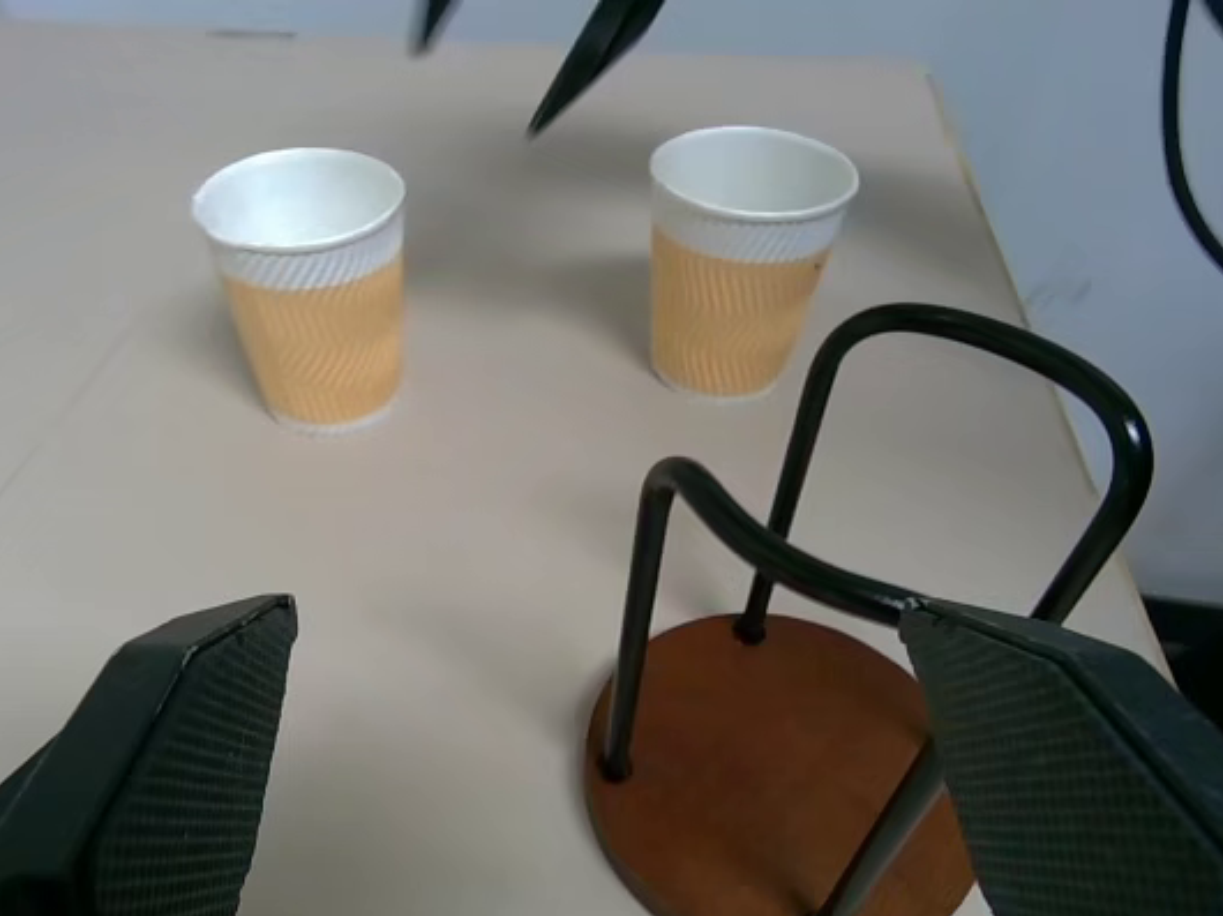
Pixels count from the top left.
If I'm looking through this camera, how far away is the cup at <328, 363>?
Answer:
0.323 metres
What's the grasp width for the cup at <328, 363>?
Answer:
0.058 metres
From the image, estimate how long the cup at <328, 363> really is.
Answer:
0.099 metres
